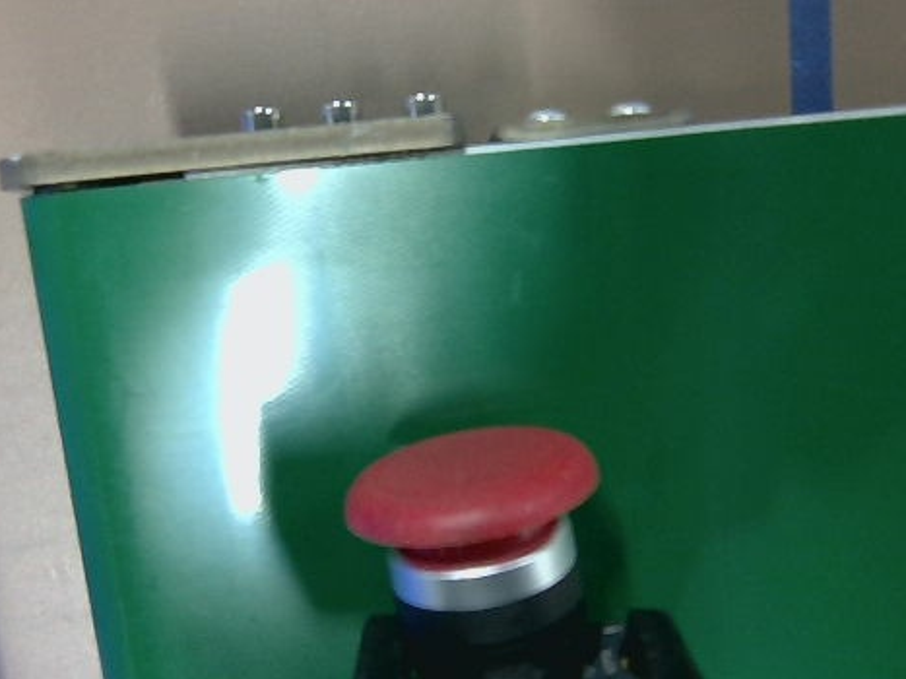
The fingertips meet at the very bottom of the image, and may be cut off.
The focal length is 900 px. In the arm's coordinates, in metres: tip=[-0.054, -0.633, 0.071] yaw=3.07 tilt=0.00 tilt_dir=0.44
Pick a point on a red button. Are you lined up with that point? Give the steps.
Red button: pixel (497, 484)
Spot straight below the gripper: (530, 665)
Gap right in the picture ≈ -0.006 m
Gap up in the picture ≈ 0.038 m
Picture right, in the arm's axes = (cos(yaw), sin(yaw)) = (cos(3.07), sin(3.07)) = (-0.997, 0.072)
Picture up, in the arm's axes = (-sin(yaw), cos(yaw)) = (-0.072, -0.997)
Move = gap right · picture right + gap up · picture up = -0.006 · (-0.997, 0.072) + 0.038 · (-0.072, -0.997) = (0.003, -0.038) m
Goal = tip + move = (-0.054, -0.633) + (0.003, -0.038) = (-0.051, -0.671) m
Length of the move = √(0.003² + (-0.038)²) = 0.038 m
Lined up (within 0.02 m)? 0.038 ≥ 0.02, so no
